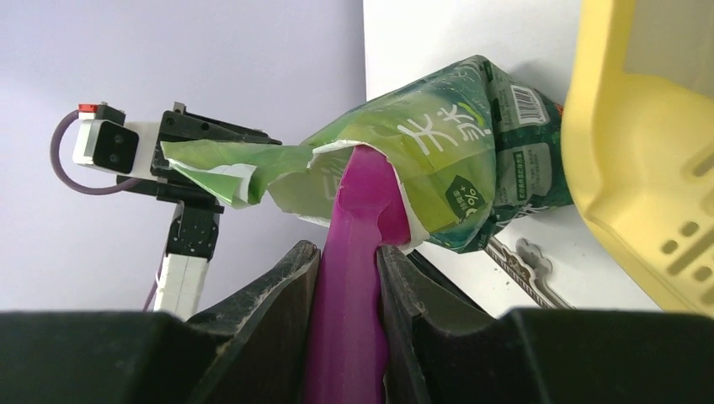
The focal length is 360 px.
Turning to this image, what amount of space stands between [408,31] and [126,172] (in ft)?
1.402

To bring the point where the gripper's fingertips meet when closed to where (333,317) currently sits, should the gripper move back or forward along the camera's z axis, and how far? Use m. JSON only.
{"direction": "back", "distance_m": 0.047}

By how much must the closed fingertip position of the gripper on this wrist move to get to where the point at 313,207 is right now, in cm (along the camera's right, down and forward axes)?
(-2.2, -1.4, 7.2)

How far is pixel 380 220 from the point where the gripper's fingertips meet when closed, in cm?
1.8

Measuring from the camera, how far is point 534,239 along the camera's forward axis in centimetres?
33.8

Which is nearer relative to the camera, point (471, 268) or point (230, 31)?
point (471, 268)

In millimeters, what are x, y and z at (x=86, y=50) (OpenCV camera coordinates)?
(-497, -277, 666)

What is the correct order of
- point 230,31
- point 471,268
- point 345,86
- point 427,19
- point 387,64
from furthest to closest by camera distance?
point 345,86, point 230,31, point 387,64, point 427,19, point 471,268

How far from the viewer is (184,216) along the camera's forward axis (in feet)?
1.423

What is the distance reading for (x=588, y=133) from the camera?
15.6 cm

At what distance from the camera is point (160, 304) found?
0.480 metres

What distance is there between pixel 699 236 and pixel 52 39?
89.9cm

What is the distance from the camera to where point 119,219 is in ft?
2.468

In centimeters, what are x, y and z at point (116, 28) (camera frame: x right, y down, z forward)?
(-44.3, -32.1, 67.0)

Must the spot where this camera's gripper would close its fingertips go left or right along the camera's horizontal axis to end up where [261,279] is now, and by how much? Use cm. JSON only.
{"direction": "left", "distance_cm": 2.2}

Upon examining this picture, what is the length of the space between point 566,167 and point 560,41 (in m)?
0.165

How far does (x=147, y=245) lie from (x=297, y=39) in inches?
21.48

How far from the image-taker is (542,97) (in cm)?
29.6

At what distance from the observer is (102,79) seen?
68.3 cm

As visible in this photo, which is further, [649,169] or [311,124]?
[311,124]

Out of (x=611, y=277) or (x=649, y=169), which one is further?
(x=611, y=277)

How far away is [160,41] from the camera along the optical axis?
0.694 meters

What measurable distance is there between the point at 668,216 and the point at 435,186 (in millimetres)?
111

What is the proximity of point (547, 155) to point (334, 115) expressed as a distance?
1.958 ft

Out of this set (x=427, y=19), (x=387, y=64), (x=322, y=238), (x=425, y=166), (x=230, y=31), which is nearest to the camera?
(x=425, y=166)

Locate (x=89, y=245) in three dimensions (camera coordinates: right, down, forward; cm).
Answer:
(-55.1, 9.4, 74.9)

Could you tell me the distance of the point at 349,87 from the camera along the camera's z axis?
811 mm
